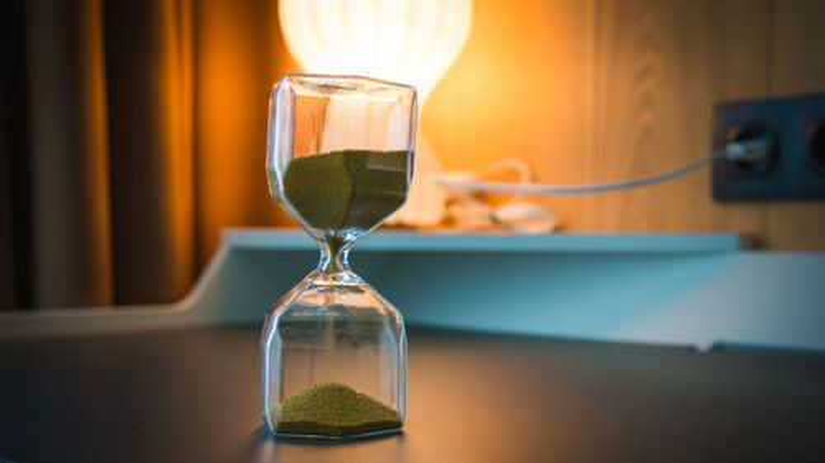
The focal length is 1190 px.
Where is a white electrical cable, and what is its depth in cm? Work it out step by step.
Position in the image: (532, 188)
Edges: (436, 182), (766, 155)
Apparent size = sqrt((766 - 436)^2 + (182 - 155)^2) = 331 px
Physical size: about 23.8 cm
Distance = focal length * physical size / apparent size = 1190 * 23.8 / 331 = 85.6 cm
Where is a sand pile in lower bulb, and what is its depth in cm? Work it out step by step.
Position in the image: (332, 412)
Edges: (273, 411), (398, 416)
Apparent size = sqrt((398 - 273)^2 + (416 - 411)^2) = 125 px
Physical size: about 5.9 cm
Distance = focal length * physical size / apparent size = 1190 * 5.9 / 125 = 56.2 cm
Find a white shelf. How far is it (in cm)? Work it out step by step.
Position in the image: (497, 239)
Edges: (225, 239), (744, 244)
Apparent size = sqrt((744 - 225)^2 + (244 - 239)^2) = 519 px
Physical size: about 36.5 cm
Distance = focal length * physical size / apparent size = 1190 * 36.5 / 519 = 83.7 cm
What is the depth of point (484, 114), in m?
1.028
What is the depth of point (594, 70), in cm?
94.3
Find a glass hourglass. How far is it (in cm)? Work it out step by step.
Position in the image: (334, 302)
Edges: (330, 434), (344, 78)
Apparent size = sqrt((344 - 330)^2 + (434 - 78)^2) = 356 px
Physical size: about 16.8 cm
Distance = focal length * physical size / apparent size = 1190 * 16.8 / 356 = 56.2 cm
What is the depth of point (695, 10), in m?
0.888
